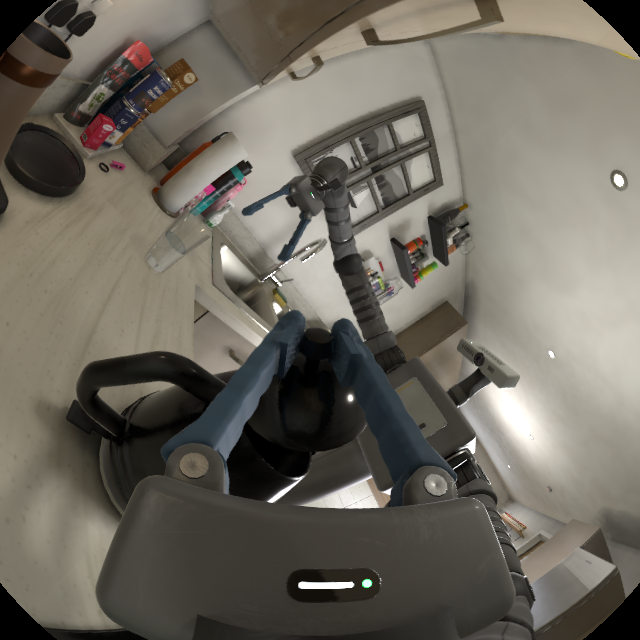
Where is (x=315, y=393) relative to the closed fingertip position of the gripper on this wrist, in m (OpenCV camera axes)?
(0.000, 0.037, -0.018)

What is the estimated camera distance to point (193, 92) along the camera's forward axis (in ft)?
1.512

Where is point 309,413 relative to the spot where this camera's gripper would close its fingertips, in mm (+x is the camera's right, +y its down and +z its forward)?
(-4, 48, -28)

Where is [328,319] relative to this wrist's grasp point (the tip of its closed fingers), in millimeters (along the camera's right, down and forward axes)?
(64, -14, 1639)

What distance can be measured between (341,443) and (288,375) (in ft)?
0.191

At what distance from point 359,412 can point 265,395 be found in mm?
65

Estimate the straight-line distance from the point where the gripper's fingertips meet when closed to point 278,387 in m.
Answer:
0.045

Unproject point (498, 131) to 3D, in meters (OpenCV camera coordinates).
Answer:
(0.891, -0.941, 0.761)

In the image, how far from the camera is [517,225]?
42.65 inches

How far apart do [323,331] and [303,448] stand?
7.5 centimetres

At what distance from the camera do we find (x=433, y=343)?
2.100 meters

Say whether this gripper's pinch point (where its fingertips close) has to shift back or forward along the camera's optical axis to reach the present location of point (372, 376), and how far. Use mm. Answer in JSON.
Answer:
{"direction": "back", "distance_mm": 53}

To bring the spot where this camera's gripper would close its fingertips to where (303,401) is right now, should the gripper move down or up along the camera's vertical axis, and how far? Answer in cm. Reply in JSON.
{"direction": "down", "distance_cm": 4.1}

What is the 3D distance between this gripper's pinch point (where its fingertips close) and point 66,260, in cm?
37.0

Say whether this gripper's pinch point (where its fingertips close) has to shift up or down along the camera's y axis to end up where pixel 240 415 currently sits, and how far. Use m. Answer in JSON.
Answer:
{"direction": "down", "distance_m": 0.028}

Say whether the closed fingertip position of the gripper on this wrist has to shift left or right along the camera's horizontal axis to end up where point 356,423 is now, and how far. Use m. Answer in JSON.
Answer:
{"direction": "right", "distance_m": 0.027}

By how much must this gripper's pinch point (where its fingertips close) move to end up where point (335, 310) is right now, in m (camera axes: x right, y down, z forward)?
(0.113, -0.078, 1.599)

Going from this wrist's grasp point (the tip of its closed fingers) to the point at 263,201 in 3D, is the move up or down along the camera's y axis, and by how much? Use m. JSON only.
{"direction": "up", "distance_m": 0.251}

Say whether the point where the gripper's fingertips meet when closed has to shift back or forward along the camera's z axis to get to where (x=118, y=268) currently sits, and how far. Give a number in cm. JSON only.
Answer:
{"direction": "forward", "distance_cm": 14.9}

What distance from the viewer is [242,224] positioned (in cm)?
109.5
